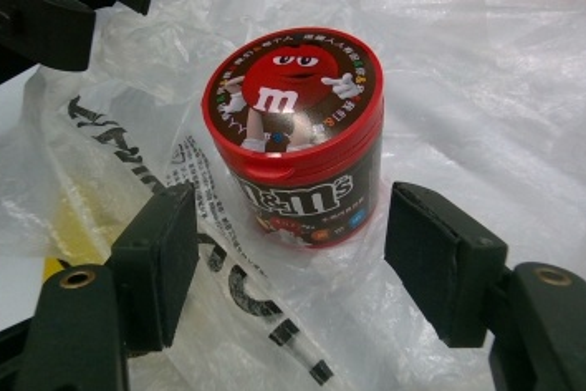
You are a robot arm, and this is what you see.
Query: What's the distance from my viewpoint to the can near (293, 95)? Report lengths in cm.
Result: 12.0
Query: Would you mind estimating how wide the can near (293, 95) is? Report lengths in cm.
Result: 5.8
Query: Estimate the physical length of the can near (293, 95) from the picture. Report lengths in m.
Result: 0.088
